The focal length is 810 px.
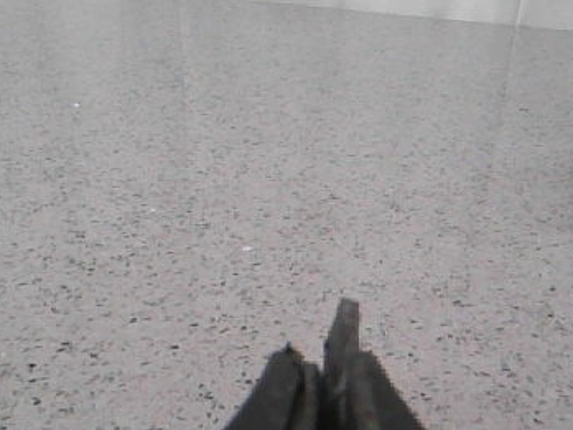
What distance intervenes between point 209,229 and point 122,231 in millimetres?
35

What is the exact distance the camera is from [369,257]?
1.053ft

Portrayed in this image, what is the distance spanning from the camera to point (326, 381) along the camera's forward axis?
0.392ft

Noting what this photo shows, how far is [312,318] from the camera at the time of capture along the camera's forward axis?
0.280 m

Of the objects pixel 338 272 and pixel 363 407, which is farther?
pixel 338 272

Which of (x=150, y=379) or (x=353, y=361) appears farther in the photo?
(x=150, y=379)

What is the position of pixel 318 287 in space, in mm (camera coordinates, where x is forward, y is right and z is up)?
(299, 12, -27)

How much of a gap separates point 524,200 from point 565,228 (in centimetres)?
3.1

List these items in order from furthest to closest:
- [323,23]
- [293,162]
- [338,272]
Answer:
[323,23] > [293,162] > [338,272]

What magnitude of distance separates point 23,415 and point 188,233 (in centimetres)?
12.1

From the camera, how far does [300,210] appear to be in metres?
0.360

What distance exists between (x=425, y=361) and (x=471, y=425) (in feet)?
0.106

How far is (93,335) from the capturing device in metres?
0.267

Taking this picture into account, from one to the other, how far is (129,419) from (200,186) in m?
0.164

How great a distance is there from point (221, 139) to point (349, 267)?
15.0 centimetres

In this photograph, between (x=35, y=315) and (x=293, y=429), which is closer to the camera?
(x=293, y=429)

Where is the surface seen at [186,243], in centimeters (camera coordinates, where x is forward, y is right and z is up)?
(32.7, -4.0, -1.1)

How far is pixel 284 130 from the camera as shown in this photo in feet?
1.485

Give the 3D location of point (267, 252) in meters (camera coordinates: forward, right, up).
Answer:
(0.322, -0.007, -0.015)

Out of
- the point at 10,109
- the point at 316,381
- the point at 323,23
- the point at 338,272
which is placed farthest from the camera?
the point at 323,23

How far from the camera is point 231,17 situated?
71.2 centimetres

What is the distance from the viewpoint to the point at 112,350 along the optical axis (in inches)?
10.21

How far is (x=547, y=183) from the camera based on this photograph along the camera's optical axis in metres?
0.399
